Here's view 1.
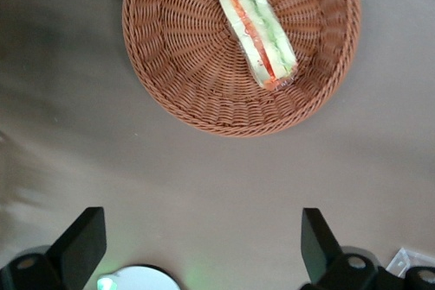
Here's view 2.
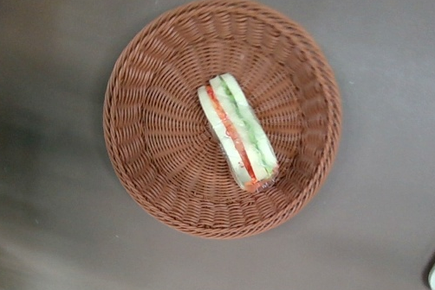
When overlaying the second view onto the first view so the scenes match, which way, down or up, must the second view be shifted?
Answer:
Up.
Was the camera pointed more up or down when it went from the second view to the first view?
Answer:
Down.
